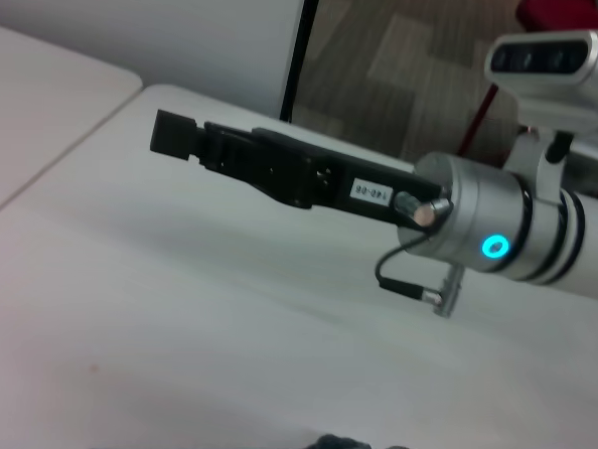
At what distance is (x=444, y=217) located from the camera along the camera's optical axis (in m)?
0.31

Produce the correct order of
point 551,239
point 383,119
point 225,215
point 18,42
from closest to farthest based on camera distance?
point 551,239 < point 225,215 < point 18,42 < point 383,119

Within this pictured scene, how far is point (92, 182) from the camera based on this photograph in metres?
0.55

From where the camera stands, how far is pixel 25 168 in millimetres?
547

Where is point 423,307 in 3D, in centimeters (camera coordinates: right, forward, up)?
(10.4, 51.3, -7.0)

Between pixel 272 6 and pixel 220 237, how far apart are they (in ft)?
0.99

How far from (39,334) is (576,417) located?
0.39 metres

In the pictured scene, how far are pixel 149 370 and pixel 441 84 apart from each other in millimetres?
2023

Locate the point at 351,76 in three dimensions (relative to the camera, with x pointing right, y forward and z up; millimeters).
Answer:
(182, 2132, 513)

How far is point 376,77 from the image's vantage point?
2.17 metres

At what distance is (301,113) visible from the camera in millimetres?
1856

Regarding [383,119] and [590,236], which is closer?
[590,236]

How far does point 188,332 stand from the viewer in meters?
0.44

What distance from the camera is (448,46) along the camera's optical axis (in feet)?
8.32

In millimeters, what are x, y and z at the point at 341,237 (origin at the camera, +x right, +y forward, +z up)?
(39, 563, -12)

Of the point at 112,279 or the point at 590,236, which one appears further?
the point at 112,279

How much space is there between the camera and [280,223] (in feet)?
1.84

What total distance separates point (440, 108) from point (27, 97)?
5.407 feet

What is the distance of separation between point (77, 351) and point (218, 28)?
0.44 metres

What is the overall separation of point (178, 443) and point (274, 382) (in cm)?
7.9

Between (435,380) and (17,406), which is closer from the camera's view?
(17,406)

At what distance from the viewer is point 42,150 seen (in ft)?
1.88

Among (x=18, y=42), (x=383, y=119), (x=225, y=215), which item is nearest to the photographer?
(x=225, y=215)
